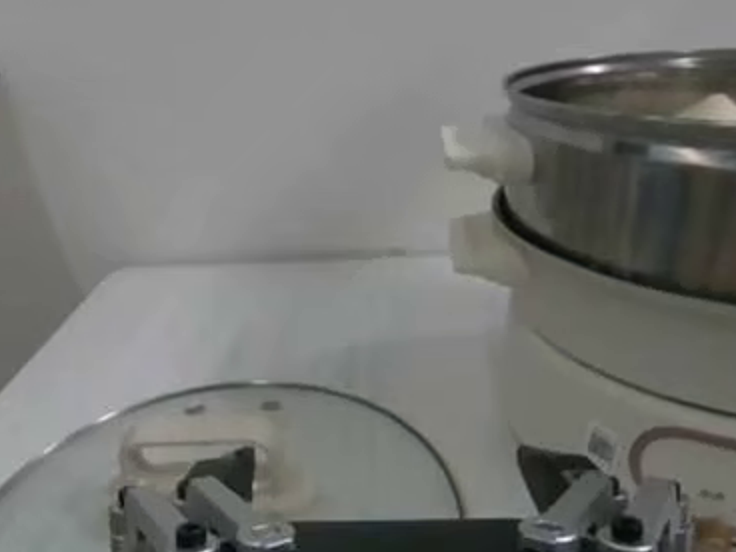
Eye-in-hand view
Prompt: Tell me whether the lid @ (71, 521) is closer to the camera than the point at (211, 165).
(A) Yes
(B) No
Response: A

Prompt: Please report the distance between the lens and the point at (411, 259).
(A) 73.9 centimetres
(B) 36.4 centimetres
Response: A

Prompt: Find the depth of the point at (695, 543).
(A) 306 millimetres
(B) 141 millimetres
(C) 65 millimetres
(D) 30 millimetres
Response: A

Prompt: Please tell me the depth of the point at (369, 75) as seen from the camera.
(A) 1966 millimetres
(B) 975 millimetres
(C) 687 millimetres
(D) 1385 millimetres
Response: C

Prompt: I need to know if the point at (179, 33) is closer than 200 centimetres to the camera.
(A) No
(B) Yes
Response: B

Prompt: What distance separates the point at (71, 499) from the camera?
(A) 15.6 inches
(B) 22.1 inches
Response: A

